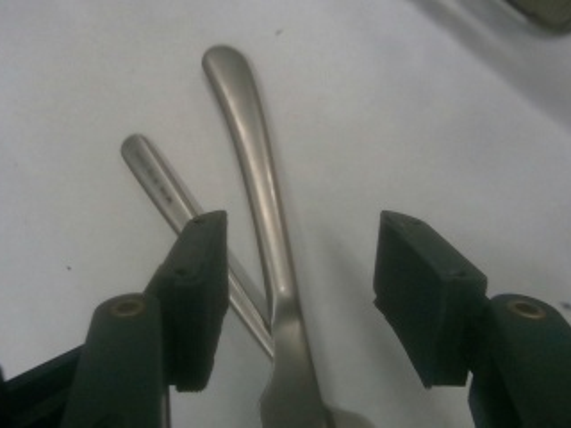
Estimate the distance that separates point <256, 353> and the thinner handle located at <156, 173>. Give it in cm. A rough figure will do.

8cm

How far does the camera sit from the thinner handle located at <156, 173> in cm? A rough figure will do.

16cm

Compare point <256, 353> with point <79, 131>: which one is closer to the camera?

point <256, 353>

What is the depth value of point <548, 143> in cm? A rough figure will do.

14cm

Is it more than 20cm from the camera to point <384, 88>? Write 1 for yes and 0 for no.

0

How far into the scene is point <29, 227>, counting from the camera in cm? A rough figure will do.

16cm

how far away is point <318, 227> from the camera in this shot
Give it in cm. A rough figure will do.

14cm

